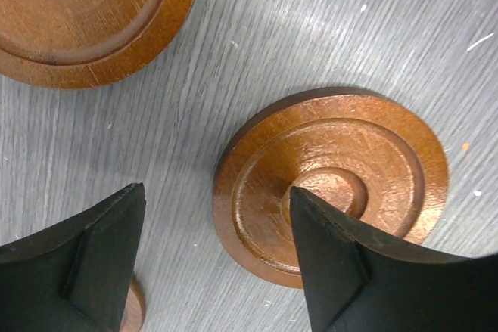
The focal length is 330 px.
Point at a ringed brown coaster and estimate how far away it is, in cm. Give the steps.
Location: (336, 142)
Edge pixels: (214, 222), (437, 138)
Size in pixels = √((437 - 214)² + (222 - 138)²) = 238 px
Real size ≈ 10.5 cm
Depth = focal length · real size / size in pixels = 330 · 10.5 / 238 = 14.6 cm
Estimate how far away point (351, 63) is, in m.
0.134
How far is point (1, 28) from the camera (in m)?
0.120
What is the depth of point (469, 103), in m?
0.141
